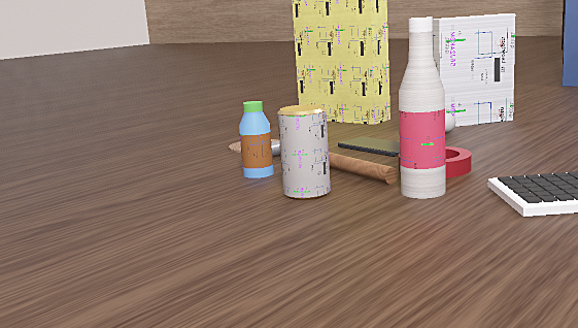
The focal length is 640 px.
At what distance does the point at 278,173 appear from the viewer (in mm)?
1023

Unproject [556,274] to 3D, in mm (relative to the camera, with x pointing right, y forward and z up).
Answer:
(249, 586, -103)

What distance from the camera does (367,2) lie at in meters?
1.32

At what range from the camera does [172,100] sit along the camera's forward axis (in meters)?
1.99

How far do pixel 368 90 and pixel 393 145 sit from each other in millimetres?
271

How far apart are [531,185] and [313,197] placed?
11.11 inches

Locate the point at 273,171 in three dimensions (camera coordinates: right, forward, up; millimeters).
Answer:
(-25, 1031, -13)

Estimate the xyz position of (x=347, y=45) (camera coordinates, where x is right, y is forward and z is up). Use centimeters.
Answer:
(12.6, 137.2, 25.2)

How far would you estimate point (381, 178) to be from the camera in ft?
3.00

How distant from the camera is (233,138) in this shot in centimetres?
133.2

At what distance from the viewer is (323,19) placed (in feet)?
4.59

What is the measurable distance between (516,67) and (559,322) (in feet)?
6.20

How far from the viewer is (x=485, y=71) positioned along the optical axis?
127.7cm

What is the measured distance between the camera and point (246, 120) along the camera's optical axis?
0.99m

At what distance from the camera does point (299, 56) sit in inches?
57.60

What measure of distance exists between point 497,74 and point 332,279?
0.82m

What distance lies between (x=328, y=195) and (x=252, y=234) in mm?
170
